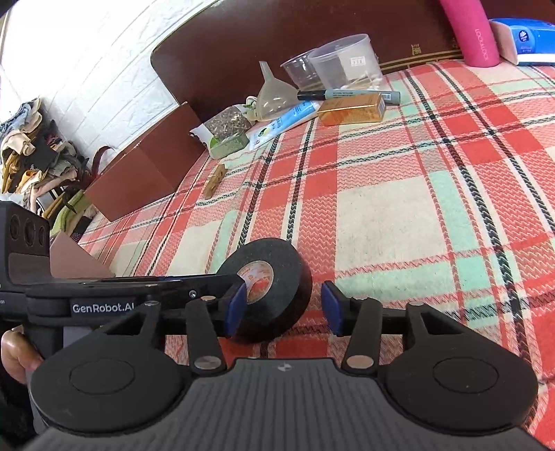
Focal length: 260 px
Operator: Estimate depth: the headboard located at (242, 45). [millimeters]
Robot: 376 millimeters
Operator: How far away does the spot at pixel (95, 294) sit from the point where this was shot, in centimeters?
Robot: 10.2 centimeters
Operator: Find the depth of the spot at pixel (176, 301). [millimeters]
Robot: 127 millimeters
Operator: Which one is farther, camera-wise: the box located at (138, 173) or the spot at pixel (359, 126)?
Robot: the box located at (138, 173)
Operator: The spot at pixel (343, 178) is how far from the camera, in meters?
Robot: 0.235 meters
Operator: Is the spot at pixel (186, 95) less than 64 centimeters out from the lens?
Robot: yes
